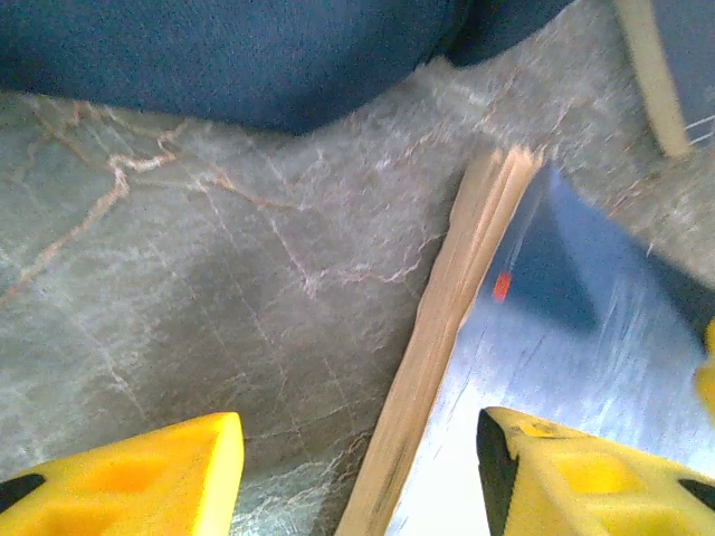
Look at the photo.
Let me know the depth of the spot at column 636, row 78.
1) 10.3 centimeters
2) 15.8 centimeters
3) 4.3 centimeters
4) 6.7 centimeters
2
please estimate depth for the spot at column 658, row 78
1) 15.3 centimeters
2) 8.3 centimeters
1
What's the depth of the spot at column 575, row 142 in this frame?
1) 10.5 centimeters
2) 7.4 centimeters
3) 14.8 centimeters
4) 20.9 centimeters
3
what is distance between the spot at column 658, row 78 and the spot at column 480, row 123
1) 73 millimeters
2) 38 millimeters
1
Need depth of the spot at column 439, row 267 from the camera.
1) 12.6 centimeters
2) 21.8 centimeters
1
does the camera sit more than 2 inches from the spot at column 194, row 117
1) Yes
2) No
1
